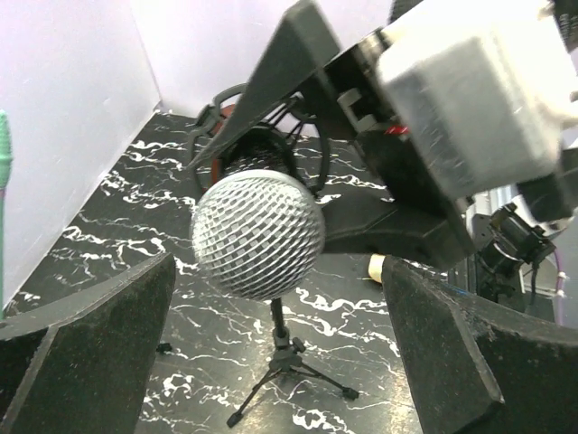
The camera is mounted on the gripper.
Point (315, 138) vs point (429, 243): is the first one farther from the camera? (yes/no)
=> yes
Tell me if point (77, 85) is beyond 100 centimeters from the camera. (yes/no)
=> no
Length of the straight line joining point (429, 243) and point (77, 85) (cm)? Just the number.
=> 72.2
From where this photo was taken, how far away is point (194, 348) (cm)? Just the number.
=> 53.6
